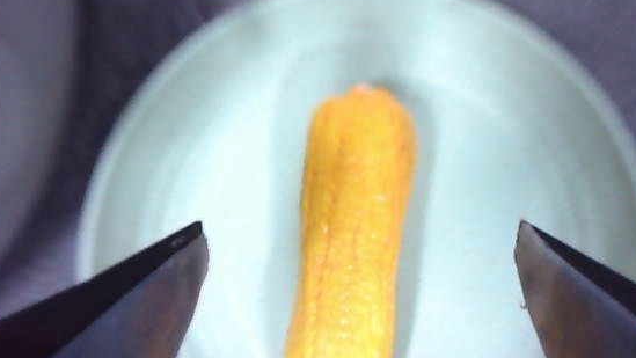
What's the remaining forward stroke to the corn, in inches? 1.2in
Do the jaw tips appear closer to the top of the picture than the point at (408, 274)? Yes
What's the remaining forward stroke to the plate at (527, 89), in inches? 3.0in
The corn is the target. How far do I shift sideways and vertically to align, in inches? Left 0.1in, down 0.8in
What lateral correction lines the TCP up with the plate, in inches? Right 2.5in
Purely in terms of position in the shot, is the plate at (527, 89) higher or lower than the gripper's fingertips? Higher
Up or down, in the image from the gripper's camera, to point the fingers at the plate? Up
